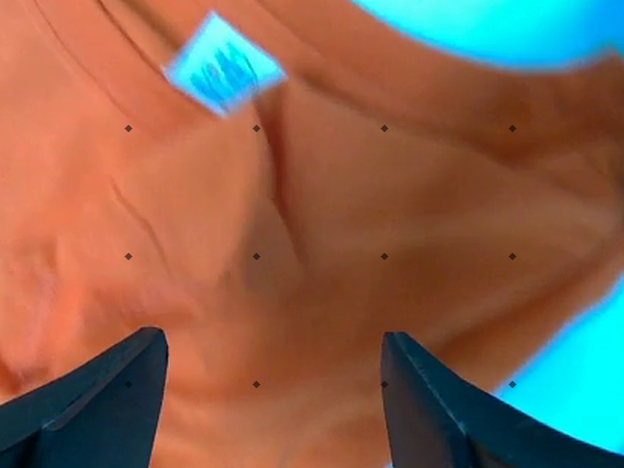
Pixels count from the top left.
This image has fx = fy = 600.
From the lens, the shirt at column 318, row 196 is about 19.2 centimeters away.
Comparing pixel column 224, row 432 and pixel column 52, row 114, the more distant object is pixel column 224, row 432.
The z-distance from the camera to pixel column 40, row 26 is 17.9 centimeters.
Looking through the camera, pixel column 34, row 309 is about 21.1 centimeters away.
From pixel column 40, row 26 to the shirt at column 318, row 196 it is 9.8 centimeters.
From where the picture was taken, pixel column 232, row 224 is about 19.5 centimeters away.
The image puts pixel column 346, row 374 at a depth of 21.6 centimeters.
